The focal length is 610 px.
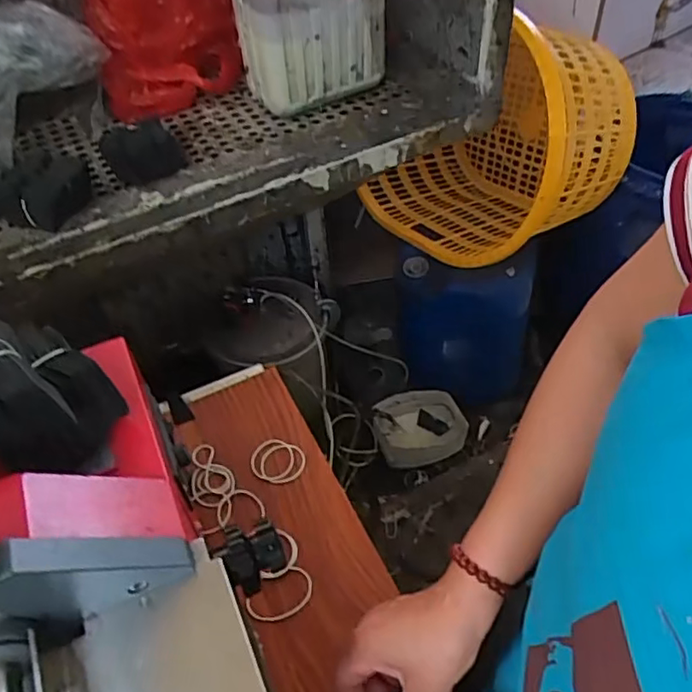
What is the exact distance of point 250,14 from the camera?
0.826 meters

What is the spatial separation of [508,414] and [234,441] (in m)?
1.009

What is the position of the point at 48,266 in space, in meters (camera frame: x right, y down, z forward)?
(-0.354, -0.095, 0.730)

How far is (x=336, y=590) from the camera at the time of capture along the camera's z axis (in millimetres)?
562

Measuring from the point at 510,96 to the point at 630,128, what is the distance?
0.298 metres

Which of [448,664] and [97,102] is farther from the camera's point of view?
[97,102]

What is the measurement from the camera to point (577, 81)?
1021mm

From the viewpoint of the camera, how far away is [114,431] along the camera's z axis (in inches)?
18.02

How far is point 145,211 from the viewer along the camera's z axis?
2.610ft

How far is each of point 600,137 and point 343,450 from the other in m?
0.784

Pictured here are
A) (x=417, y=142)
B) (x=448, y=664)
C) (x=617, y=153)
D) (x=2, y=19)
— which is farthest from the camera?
(x=617, y=153)

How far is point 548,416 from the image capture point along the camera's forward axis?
40.1 centimetres

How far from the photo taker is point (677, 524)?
20.4 centimetres

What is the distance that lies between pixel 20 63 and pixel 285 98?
0.343m

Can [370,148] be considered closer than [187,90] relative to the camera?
Yes

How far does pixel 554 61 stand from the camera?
965 millimetres

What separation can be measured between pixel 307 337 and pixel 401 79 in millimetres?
531

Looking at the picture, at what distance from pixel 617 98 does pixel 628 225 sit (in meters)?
0.265

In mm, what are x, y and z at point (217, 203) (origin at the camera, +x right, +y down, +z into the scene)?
(-165, -183, 790)

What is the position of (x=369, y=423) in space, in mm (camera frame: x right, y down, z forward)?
(52, 172, 1366)

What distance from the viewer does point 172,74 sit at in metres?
0.931

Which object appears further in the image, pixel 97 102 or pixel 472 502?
pixel 472 502

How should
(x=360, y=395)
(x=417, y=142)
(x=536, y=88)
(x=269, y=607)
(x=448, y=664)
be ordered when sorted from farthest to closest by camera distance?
(x=360, y=395) → (x=536, y=88) → (x=417, y=142) → (x=269, y=607) → (x=448, y=664)
